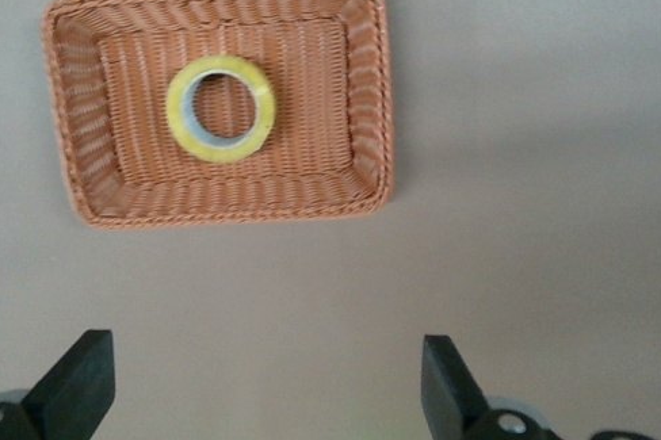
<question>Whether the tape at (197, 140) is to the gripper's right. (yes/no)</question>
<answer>no</answer>
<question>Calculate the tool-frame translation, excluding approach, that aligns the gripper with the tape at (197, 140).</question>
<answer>left: 10.1 cm, then up: 5.5 cm</answer>
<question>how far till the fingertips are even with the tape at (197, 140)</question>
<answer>39.7 cm</answer>
